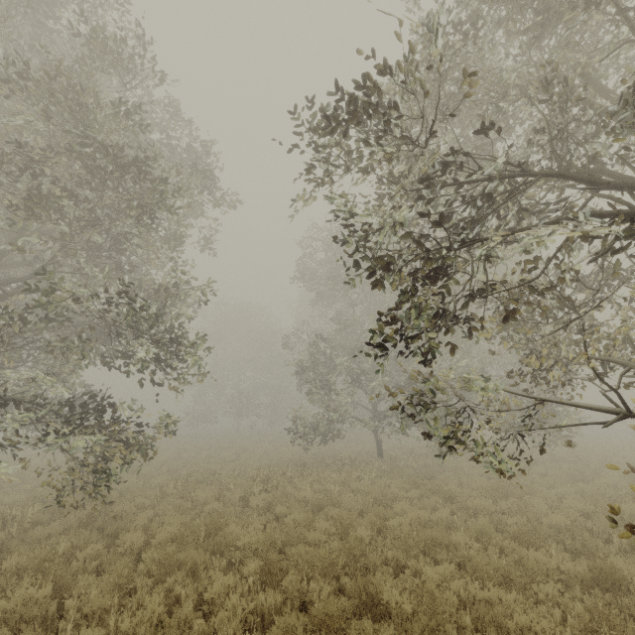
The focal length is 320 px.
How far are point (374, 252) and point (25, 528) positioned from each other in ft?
37.1

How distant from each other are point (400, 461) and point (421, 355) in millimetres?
13671

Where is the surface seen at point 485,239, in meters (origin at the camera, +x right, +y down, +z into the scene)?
(1.89, -0.87, 3.57)

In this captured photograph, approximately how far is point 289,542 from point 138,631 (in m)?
3.69

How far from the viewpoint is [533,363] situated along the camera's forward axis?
4.07 m

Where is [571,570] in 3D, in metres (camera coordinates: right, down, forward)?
(4.59, 4.57, 5.75)

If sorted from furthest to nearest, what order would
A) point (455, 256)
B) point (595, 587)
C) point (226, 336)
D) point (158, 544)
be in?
1. point (226, 336)
2. point (158, 544)
3. point (595, 587)
4. point (455, 256)

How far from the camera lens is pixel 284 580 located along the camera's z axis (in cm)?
535

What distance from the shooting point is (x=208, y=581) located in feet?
18.1

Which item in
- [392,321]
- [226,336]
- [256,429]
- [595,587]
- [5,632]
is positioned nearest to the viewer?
[392,321]

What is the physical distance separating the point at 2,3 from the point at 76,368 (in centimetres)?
970

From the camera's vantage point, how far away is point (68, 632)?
14.5ft

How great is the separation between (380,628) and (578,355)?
4401mm

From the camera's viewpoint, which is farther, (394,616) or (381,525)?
(381,525)

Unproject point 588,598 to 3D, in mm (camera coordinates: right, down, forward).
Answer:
(4357, 4516, 5098)

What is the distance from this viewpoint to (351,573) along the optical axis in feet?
19.6

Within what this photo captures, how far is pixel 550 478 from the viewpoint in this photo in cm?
1213

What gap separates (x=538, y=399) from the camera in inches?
165

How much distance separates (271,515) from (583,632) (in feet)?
24.2

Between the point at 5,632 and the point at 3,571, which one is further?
the point at 3,571

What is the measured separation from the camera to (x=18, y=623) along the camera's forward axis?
466 centimetres

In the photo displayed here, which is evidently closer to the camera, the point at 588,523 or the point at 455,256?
the point at 455,256
